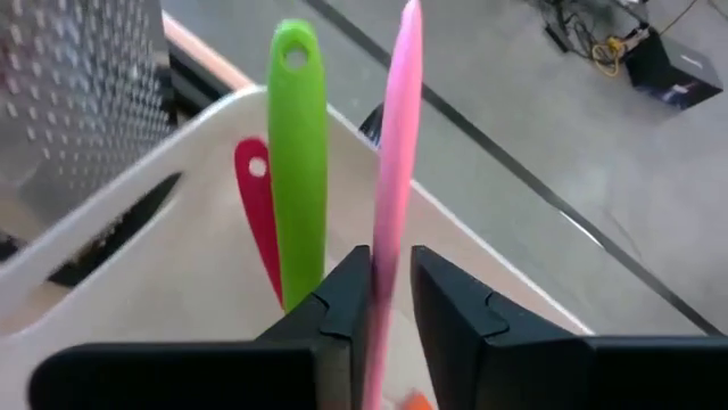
Prompt: If the arm picks up objects in order from the right of the image to the left, which does it grab first, the red handle at (259, 205) or the pink utensil at (393, 137)?
[A] the pink utensil
[B] the red handle
Response: A

Prompt: If the frame were rotated by two half-turns, where would the red handle at (259, 205) sit relative to the pink utensil at (393, 137), right or left?
[A] right
[B] left
Response: B

Prompt: If this photo were turned upside down, which would then appear lower in it: the red handle at (259, 205) or the pink utensil at (393, 137)?
[A] the pink utensil
[B] the red handle
Response: A

